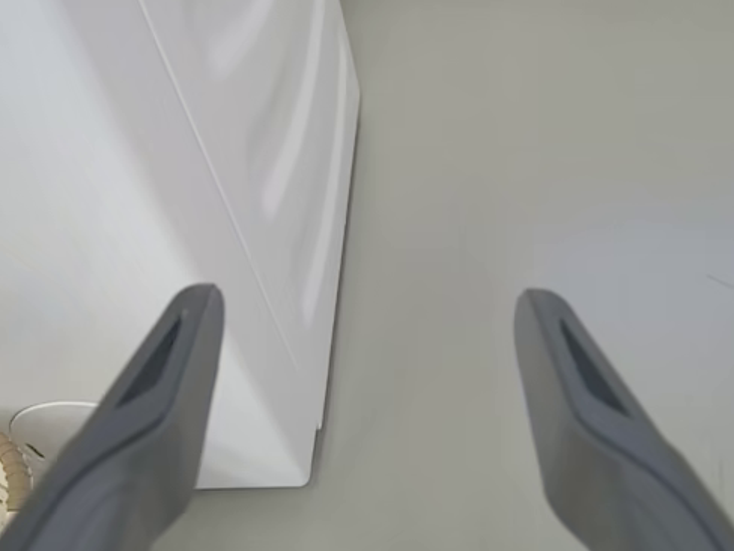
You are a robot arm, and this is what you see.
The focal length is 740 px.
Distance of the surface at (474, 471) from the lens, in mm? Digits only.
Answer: 416
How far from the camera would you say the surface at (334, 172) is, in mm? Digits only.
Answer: 521
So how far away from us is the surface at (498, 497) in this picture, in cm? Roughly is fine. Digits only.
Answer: 40
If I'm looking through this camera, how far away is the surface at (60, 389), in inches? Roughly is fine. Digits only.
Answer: 14
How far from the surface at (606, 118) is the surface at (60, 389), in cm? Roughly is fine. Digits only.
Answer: 43
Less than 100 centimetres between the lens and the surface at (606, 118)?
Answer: yep
